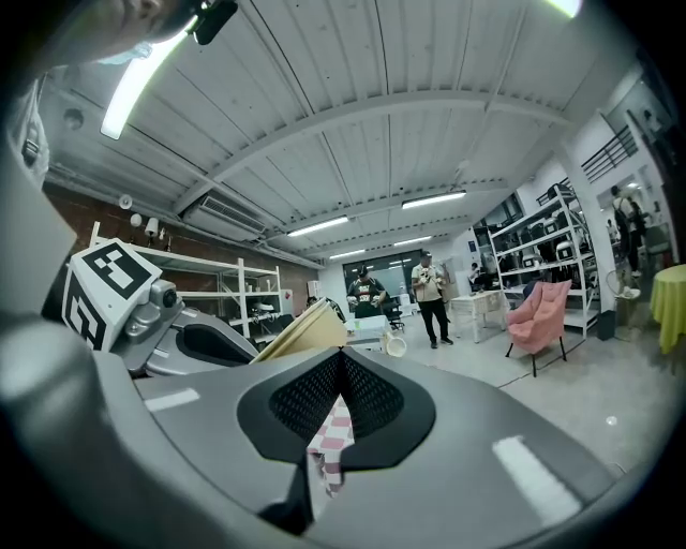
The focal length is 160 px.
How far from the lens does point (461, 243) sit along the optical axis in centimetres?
520.4

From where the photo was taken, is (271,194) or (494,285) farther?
(494,285)

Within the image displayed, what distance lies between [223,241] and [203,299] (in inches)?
47.33

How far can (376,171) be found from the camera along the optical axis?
212.1cm

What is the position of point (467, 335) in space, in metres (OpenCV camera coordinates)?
(2.329, 1.216, 2.494)

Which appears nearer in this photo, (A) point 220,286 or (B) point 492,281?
(A) point 220,286

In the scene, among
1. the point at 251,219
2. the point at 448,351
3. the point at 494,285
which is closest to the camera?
the point at 448,351

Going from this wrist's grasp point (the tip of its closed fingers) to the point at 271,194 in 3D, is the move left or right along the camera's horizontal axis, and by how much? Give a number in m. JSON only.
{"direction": "left", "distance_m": 1.111}

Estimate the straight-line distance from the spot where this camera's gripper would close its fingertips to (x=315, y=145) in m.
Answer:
2.083

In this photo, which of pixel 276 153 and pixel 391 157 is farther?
pixel 391 157

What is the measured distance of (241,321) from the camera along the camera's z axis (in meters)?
2.141

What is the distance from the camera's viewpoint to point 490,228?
17.029 ft

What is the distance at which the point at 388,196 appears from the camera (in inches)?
111.34

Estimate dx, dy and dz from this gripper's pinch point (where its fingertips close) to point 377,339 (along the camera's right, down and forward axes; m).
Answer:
(0.402, 0.743, 1.660)

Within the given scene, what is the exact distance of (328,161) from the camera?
72.57 inches

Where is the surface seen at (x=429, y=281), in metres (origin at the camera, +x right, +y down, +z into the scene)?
(1.410, 0.185, 2.490)

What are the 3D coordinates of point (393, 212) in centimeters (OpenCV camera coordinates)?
(115.9, -132.0, 353.7)

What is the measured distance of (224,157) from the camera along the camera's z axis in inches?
53.84

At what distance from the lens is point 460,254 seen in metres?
5.168

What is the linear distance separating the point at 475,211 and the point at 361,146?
162.46 inches

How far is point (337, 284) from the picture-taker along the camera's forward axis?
17.109ft

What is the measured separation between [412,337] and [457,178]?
3.208 meters

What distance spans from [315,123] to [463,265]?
20.239ft

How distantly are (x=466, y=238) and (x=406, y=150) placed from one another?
5.121m

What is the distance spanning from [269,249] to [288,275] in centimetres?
132.6

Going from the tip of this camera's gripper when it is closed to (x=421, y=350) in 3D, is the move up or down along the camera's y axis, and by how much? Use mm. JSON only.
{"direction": "down", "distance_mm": 1331}

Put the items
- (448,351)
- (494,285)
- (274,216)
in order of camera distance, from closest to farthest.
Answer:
(448,351)
(274,216)
(494,285)
